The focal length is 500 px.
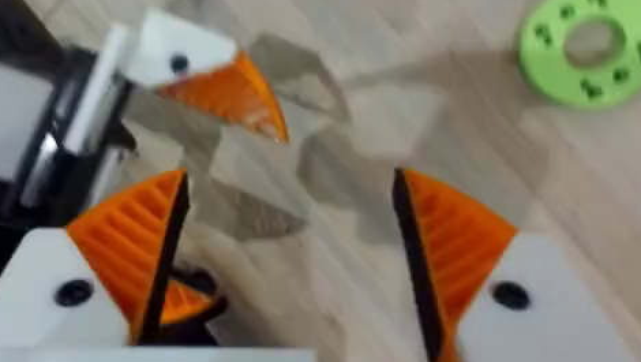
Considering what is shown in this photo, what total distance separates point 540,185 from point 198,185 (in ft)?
0.942

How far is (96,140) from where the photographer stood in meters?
0.258

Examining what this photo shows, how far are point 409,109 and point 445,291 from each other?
0.949 feet

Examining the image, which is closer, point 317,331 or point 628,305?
point 628,305

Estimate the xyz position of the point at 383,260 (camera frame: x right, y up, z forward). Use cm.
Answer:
(5.3, -6.8, 43.7)

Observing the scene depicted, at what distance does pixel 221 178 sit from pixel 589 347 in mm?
370

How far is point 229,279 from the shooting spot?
47.1cm

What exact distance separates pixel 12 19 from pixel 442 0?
389 millimetres

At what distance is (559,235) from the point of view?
40.4 centimetres

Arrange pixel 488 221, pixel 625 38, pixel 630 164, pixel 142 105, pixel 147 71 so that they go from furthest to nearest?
pixel 142 105 > pixel 630 164 > pixel 625 38 > pixel 147 71 > pixel 488 221

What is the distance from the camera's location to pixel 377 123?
1.348 feet

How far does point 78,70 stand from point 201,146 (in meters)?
0.207

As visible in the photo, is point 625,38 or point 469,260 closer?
point 469,260

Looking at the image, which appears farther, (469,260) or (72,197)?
(72,197)

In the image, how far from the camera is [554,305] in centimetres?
12.1

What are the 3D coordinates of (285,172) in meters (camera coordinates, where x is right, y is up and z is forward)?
(-0.031, 0.007, 0.436)

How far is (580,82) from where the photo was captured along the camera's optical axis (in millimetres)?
361

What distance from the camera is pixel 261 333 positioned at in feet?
1.570

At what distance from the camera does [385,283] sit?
44.2cm

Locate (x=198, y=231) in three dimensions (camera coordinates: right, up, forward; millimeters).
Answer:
(-116, -48, 466)

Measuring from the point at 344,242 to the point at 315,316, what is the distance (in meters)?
0.077

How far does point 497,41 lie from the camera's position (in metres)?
0.380

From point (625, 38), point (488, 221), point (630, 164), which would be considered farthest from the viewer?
point (630, 164)
